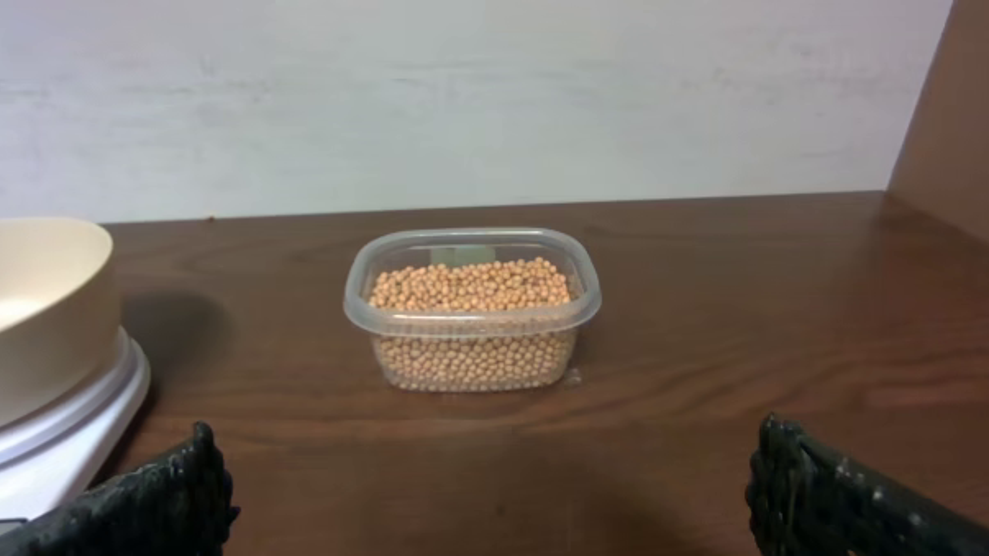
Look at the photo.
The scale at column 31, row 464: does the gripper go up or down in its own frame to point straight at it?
down
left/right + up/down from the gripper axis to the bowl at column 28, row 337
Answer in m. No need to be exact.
left 0.22 m, down 0.05 m
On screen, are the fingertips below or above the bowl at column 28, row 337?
below
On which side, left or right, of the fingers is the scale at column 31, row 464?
left
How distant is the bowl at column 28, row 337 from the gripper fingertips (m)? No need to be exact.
0.27 m
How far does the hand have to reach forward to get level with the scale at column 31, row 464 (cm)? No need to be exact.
14 cm
